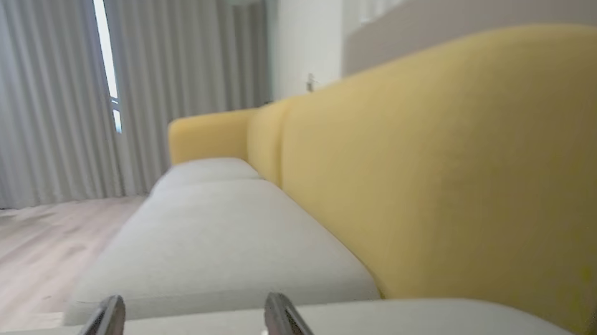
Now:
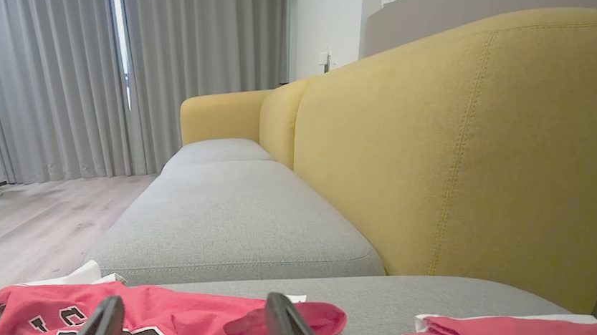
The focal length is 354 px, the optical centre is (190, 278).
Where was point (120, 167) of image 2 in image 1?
[111, 189]
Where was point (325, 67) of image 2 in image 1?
[309, 86]
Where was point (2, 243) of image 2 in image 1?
out of view
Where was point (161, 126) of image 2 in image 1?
[151, 147]
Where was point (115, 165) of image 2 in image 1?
[106, 187]
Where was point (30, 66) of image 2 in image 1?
[19, 94]
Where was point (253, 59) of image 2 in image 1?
[238, 79]
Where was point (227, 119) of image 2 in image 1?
[215, 139]
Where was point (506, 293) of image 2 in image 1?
[504, 316]
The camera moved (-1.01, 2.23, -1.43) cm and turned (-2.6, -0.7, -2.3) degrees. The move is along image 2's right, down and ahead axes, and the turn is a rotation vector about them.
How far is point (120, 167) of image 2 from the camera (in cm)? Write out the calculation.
Match in image 1: (111, 189)
Lens distortion: small
Corrected for the turn = (111, 189) rotated by (2.6, 0.7, 2.3) degrees = (119, 169)
Disparity in y = 169 - 167 = 2 px, too small to triangulate
Estimated depth ≈ 359.1 cm
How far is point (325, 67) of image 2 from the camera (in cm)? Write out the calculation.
Match in image 1: (309, 86)
Lens distortion: small
Corrected for the turn = (309, 86) rotated by (2.6, 0.7, 2.3) degrees = (325, 69)
Disparity in y = 69 - 67 = 2 px, too small to triangulate
Estimated depth ≈ 196.5 cm
